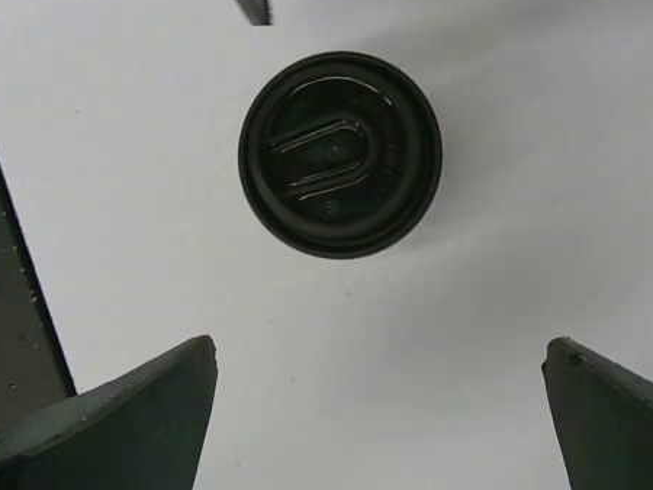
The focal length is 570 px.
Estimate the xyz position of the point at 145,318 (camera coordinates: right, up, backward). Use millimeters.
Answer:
(-112, -46, -363)

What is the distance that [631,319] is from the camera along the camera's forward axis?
0.319 meters

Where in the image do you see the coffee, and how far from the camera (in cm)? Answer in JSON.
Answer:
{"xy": [340, 155], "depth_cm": 23.9}

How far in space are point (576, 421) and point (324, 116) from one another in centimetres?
16.3

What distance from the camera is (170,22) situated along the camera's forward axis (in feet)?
1.182

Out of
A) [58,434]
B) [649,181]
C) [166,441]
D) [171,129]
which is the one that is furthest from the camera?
[171,129]

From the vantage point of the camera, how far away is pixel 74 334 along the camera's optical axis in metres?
0.370

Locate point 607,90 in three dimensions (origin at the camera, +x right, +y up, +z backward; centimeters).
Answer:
(16.4, 9.0, -32.1)

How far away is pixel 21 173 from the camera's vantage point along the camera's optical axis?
37.5 centimetres

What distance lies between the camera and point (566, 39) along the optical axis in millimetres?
325

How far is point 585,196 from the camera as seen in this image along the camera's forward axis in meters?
0.323

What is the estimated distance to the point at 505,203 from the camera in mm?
330

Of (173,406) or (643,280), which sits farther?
(643,280)

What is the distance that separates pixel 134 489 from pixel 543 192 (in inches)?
11.31

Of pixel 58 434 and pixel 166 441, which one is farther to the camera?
pixel 166 441

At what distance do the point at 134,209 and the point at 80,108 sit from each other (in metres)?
0.070

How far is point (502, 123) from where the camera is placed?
330mm

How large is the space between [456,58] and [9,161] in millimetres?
282
